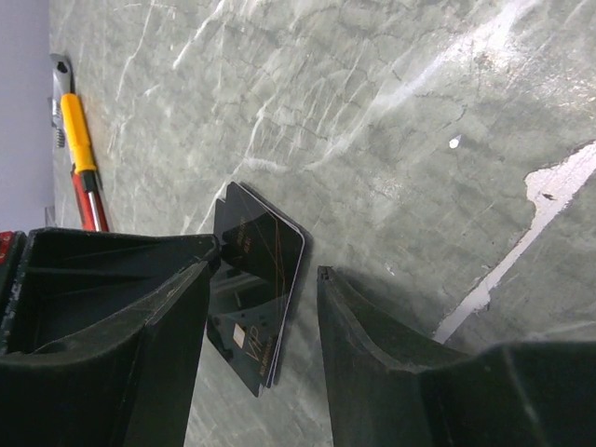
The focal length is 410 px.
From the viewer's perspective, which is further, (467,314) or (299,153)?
(299,153)

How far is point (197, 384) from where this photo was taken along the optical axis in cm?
26.6

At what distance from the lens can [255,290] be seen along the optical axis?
0.621ft

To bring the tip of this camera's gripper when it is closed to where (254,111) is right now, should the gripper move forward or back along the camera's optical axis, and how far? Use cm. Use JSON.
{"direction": "forward", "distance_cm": 2.3}

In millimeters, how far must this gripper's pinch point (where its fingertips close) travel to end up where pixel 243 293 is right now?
54

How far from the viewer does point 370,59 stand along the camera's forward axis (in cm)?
12.4

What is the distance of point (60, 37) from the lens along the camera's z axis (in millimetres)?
398

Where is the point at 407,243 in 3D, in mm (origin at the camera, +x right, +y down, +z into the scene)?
(33, 6, 125)

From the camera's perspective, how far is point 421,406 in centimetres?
5.0

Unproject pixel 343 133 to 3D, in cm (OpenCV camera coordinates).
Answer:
(1.5, -3.0, 13.7)

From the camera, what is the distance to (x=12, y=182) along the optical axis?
55.2 cm

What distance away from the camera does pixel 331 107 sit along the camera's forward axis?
0.456 feet

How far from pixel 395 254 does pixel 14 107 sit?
0.556 m

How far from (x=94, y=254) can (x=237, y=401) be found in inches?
4.49

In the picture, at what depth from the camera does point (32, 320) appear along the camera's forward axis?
14.8cm

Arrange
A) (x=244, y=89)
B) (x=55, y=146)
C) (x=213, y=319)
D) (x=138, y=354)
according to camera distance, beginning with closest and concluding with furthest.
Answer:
(x=138, y=354)
(x=244, y=89)
(x=213, y=319)
(x=55, y=146)

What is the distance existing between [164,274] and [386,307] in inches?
3.85

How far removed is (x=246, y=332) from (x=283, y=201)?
0.076 metres

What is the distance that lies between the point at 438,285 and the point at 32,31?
54.2 centimetres

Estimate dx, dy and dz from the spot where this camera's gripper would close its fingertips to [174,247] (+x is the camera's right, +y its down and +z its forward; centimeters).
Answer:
(-4.5, -0.7, 4.0)

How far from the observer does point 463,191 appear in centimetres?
10.9

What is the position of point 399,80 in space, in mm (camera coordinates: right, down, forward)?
(29, -41, 118)

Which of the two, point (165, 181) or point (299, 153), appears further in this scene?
point (165, 181)

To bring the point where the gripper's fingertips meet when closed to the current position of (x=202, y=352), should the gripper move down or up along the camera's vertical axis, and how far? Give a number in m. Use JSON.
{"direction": "down", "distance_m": 0.063}

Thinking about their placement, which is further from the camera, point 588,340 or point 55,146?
point 55,146

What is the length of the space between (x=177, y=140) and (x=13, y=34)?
0.373m

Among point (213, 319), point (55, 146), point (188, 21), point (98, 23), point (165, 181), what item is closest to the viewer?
point (188, 21)
